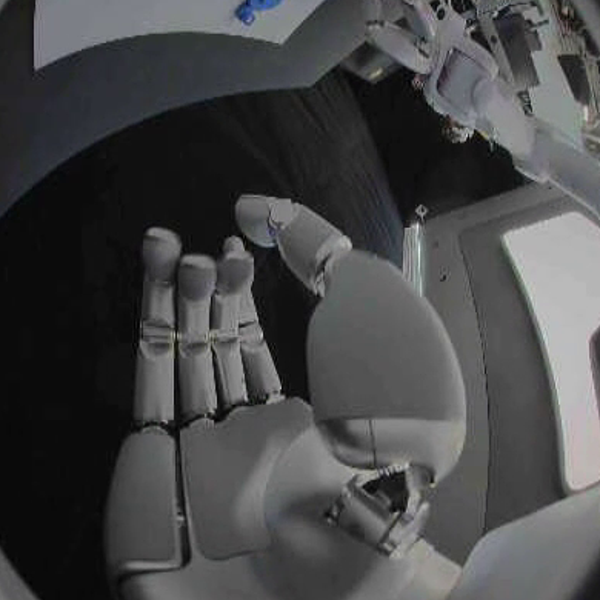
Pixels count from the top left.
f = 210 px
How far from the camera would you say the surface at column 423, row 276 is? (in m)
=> 2.60
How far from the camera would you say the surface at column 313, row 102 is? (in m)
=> 1.25
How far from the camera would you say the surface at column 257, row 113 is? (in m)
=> 0.83
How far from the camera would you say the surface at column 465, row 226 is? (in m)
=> 2.46
